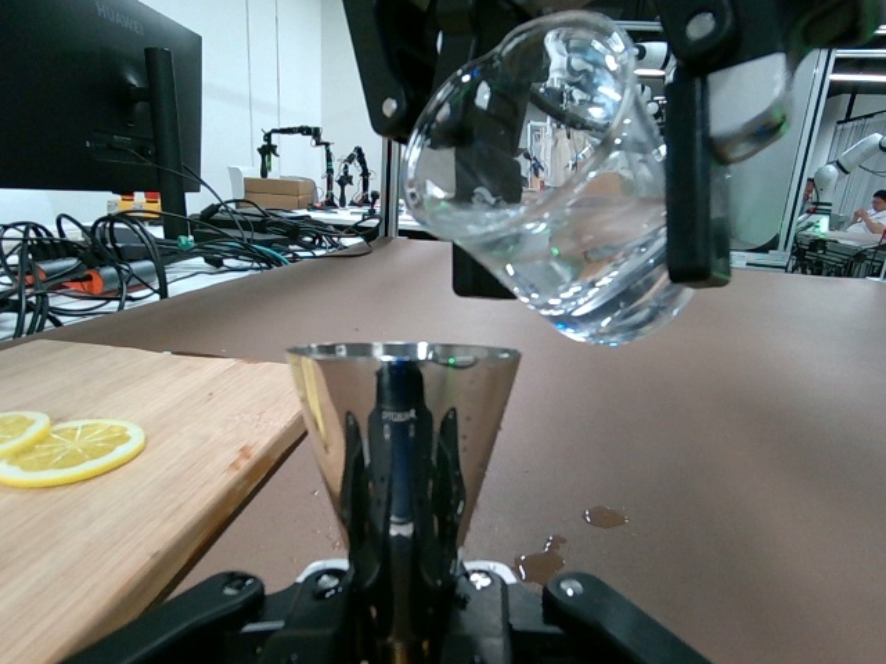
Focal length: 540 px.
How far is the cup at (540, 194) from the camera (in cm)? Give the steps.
Actual size: about 12.3 cm
Endpoints: (495, 49), (587, 342)
Size in the image = sqrt((587 - 495)^2 + (342 - 49)^2) = 307 px
Depth = focal length * actual size / size in the image = 540 * 12.3 / 307 = 21.6 cm
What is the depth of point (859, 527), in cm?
26.0
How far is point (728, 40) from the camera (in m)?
0.126
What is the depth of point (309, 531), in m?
0.231
